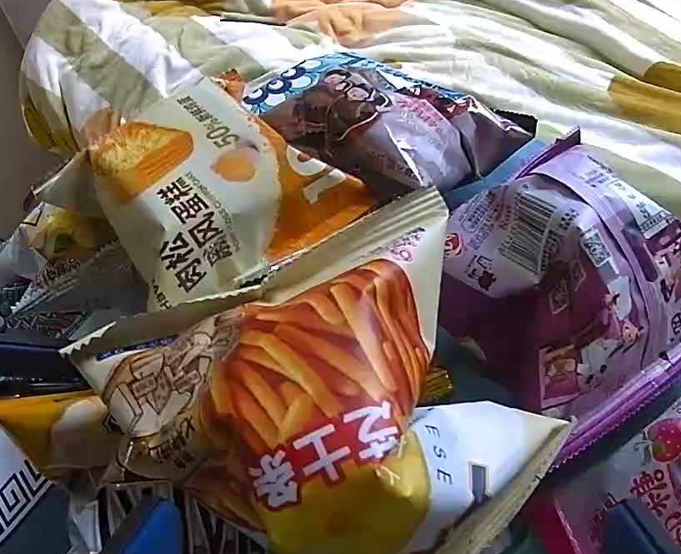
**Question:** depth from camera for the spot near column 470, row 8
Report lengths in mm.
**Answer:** Approx. 764 mm

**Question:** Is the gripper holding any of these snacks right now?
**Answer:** No, the blue tips at the bottom edge don't appear to be gripping anything.

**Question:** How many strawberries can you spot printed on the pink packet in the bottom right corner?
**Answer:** I can see one strawberry printed there.

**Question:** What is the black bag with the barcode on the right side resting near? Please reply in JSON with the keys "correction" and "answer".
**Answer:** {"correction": "The bag with the barcode on the right is purple, not black.", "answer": "It is next to other snack packets."}

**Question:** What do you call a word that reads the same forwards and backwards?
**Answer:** A palindrome

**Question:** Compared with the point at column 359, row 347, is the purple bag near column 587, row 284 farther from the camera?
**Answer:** Yes

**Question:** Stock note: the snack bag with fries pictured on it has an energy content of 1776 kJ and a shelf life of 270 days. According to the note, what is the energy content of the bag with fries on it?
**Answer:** Its energy content is 1776 kJ.

